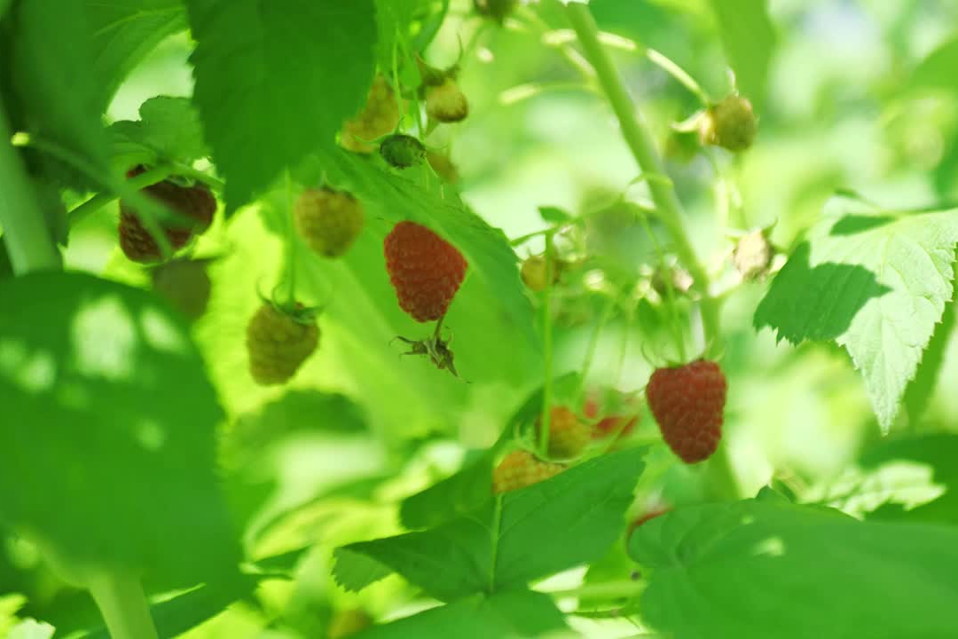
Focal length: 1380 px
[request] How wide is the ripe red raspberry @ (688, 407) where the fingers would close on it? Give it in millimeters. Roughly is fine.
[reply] 16 millimetres
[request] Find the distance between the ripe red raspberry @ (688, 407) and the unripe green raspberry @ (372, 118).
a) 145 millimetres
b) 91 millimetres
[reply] b)
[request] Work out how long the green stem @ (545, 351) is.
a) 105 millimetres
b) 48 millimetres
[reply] b)
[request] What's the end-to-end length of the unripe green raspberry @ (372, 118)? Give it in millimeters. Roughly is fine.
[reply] 15 millimetres
